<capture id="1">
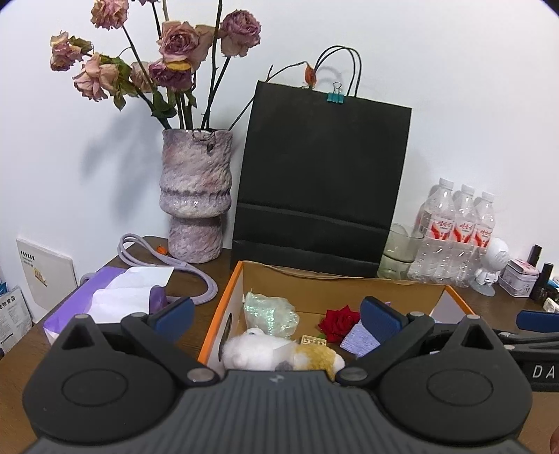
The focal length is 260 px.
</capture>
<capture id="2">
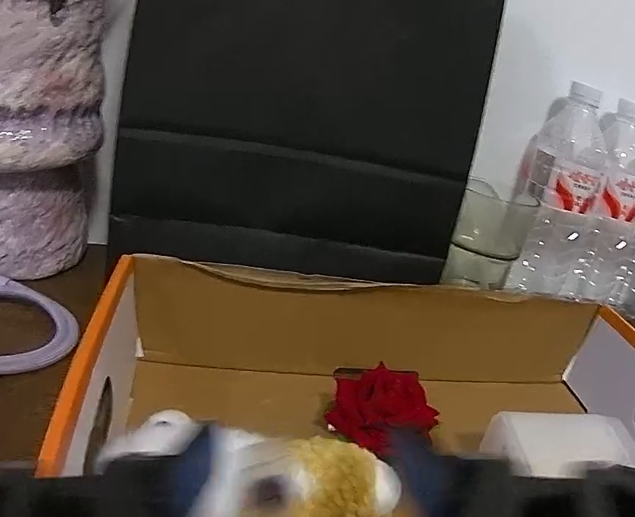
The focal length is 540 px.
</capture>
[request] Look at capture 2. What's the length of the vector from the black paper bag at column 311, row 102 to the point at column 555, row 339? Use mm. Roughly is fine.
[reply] A straight line from the black paper bag at column 311, row 102 to the point at column 555, row 339 would be 240 mm long.
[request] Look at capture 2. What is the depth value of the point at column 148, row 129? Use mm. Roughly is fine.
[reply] Relative to the camera, the point at column 148, row 129 sits at a depth of 354 mm.
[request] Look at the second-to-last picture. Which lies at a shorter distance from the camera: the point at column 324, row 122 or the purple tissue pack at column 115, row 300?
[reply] From the camera's viewpoint, the closer of the point at column 324, row 122 and the purple tissue pack at column 115, row 300 is the purple tissue pack at column 115, row 300.
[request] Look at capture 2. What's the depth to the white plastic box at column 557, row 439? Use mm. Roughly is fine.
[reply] Relative to the camera, the white plastic box at column 557, row 439 sits at a depth of 252 mm.
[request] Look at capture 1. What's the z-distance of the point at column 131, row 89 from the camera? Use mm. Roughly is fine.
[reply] Seen from the camera, the point at column 131, row 89 lies at a depth of 312 mm.
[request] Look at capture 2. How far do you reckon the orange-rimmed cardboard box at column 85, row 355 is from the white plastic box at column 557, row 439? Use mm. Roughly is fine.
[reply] The orange-rimmed cardboard box at column 85, row 355 and the white plastic box at column 557, row 439 are 232 mm apart.
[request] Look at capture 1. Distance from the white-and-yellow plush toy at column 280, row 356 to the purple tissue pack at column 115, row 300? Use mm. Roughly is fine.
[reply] The straight-line distance between the purple tissue pack at column 115, row 300 and the white-and-yellow plush toy at column 280, row 356 is 171 mm.
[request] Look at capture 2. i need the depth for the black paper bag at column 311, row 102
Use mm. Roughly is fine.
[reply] The black paper bag at column 311, row 102 has a depth from the camera of 363 mm.
